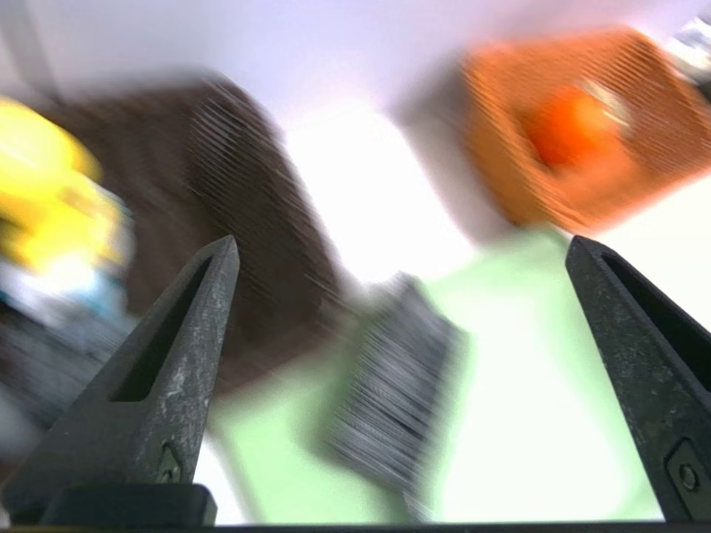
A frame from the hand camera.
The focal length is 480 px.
* **estimated depth of the duck toy at (10, 175) (cm):** 24
* **viewer distance to the brush at (393, 384) (cm):** 34
* **estimated depth of point (139, 109) (cm):** 30
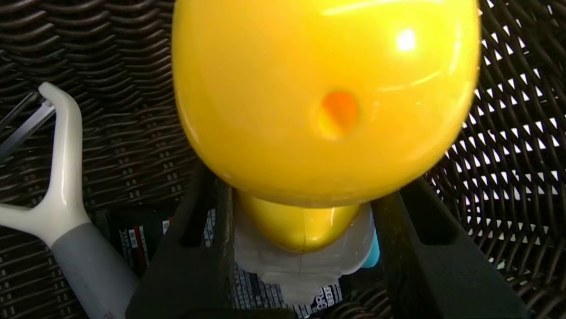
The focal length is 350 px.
* **estimated depth of the basket floor at (535, 116) (cm):** 17
* **viewer distance to the toy at (326, 72) (cm):** 6
* **estimated depth of point (528, 124) (cm):** 17
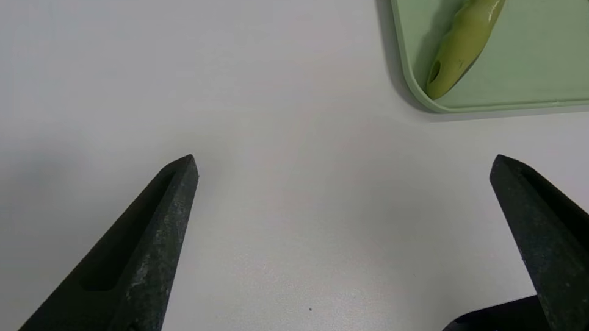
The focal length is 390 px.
* **estimated depth of the brush handle at (466, 34) (cm):** 27
* **viewer distance to point (50, 256) (cm):** 21
* **estimated depth of point (84, 11) (cm):** 24
